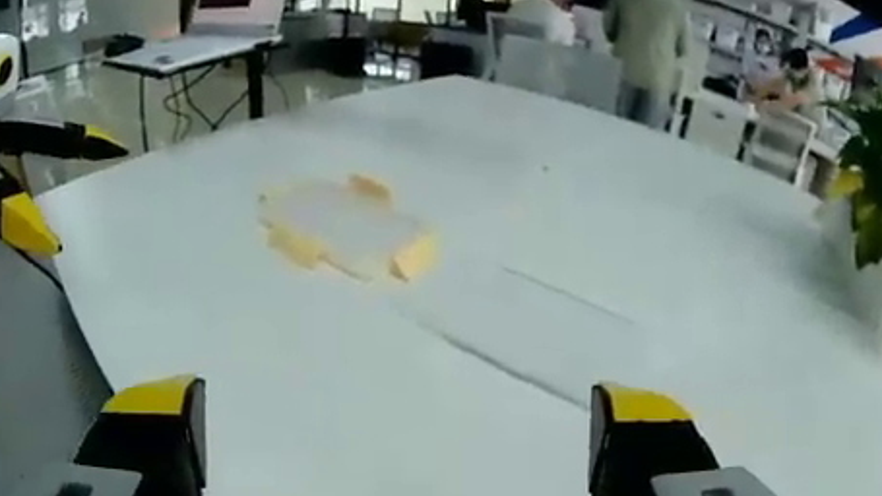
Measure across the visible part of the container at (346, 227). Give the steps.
Physical size ≈ 17.0 cm
Edge pixels: (266, 228), (431, 228)
Apparent size = 431 - 266 = 165 px
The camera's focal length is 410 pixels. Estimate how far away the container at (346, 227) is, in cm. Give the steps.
Depth = focal length * physical size / apparent size = 410 * 17.0 / 165 = 42.2 cm
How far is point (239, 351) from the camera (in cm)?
26.4
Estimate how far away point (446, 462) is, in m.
0.201
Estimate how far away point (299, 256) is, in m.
0.369
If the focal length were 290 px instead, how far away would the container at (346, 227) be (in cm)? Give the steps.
Depth = focal length * physical size / apparent size = 290 * 17.0 / 165 = 29.9 cm
